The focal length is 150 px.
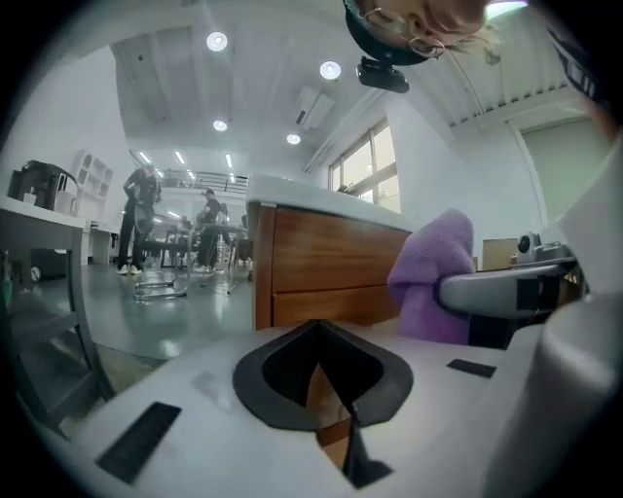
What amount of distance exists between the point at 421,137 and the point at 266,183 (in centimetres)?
348.5

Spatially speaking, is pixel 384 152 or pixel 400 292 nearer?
pixel 400 292

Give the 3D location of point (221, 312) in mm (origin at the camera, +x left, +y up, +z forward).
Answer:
(612, -435, 835)

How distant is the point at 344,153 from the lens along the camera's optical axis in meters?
4.918

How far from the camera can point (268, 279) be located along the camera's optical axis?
4.49 inches

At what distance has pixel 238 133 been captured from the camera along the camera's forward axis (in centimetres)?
434.2

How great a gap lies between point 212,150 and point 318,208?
7029 millimetres

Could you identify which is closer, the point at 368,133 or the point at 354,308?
the point at 354,308

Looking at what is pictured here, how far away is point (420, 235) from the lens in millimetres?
103

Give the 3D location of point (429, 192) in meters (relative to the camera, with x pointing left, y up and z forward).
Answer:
(-1.975, 0.946, 2.030)

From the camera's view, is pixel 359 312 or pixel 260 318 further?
pixel 359 312

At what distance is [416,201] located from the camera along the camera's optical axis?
2270 millimetres

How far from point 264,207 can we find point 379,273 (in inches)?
5.72

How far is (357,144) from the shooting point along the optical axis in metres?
4.224

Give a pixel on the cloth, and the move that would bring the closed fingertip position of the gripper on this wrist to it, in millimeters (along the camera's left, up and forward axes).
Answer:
[437, 277], offset (-81, 32, -24)

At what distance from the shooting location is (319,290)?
0.444ft

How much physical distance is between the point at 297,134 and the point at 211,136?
10.778 ft

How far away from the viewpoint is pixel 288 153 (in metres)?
5.554
